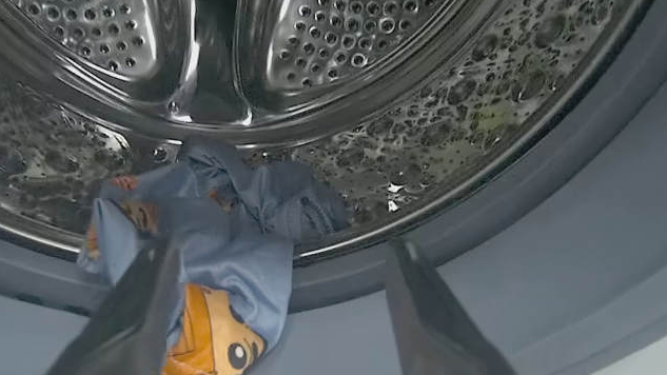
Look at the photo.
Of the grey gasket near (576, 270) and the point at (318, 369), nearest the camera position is the grey gasket near (576, 270).
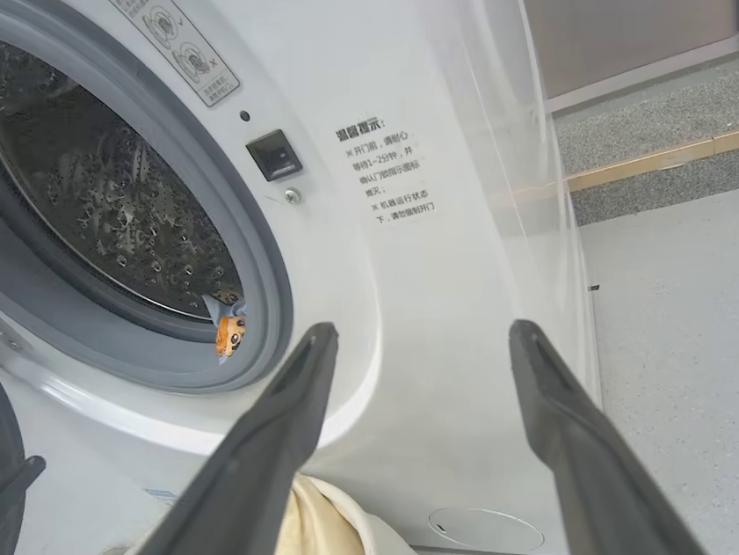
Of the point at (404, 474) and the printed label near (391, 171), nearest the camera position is the printed label near (391, 171).
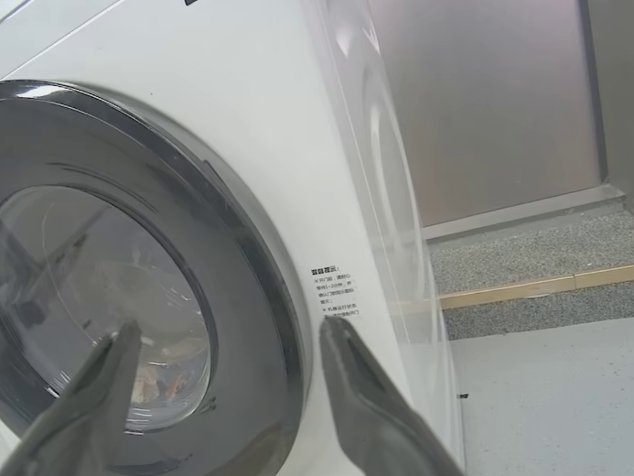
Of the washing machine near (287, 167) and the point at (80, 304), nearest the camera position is the washing machine near (287, 167).
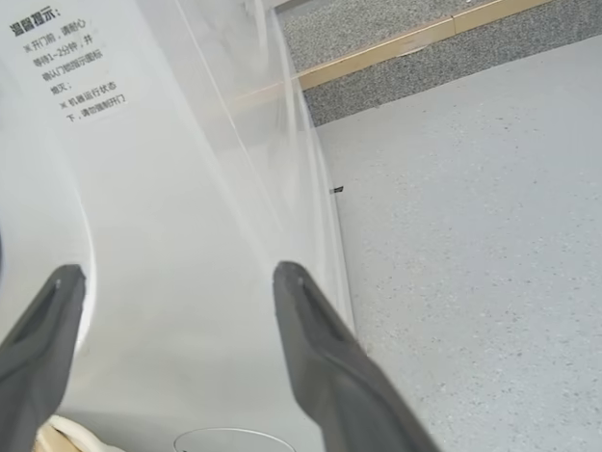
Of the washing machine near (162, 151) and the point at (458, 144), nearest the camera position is the washing machine near (162, 151).
